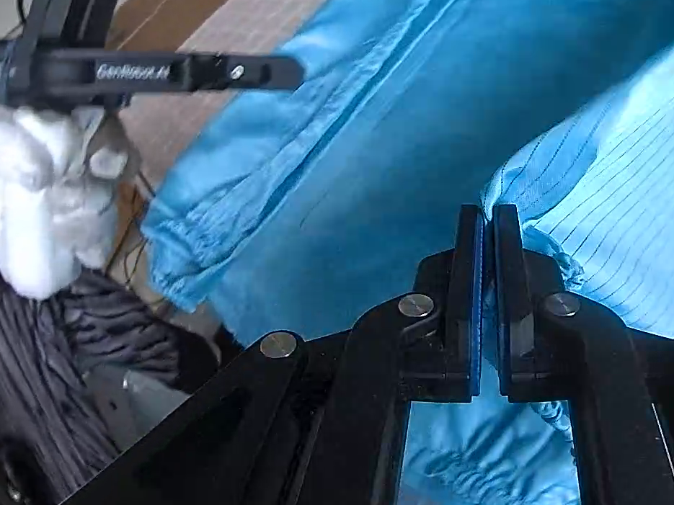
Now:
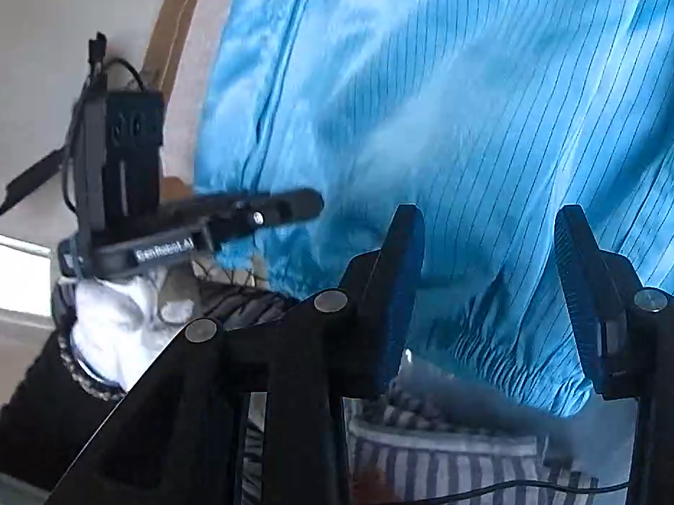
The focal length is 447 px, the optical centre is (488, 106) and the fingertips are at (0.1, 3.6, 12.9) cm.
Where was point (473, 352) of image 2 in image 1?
[466, 480]
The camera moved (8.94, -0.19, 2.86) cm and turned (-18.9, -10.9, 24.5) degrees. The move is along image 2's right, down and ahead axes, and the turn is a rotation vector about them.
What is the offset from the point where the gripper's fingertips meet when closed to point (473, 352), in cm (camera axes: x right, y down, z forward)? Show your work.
Same point in image 1: (466, 480)
Lens distortion: too large to triangulate
Estimated depth ≈ 16.6 cm
Right of the camera ≈ -0.6 cm
Down from the camera ≈ 10.2 cm
Offset = (right, down, depth) − fingertips = (-0.6, 10.2, 16.6) − (0.1, 3.6, 12.9) = (-0.7, 6.6, 3.7) cm
Between the fingers? no
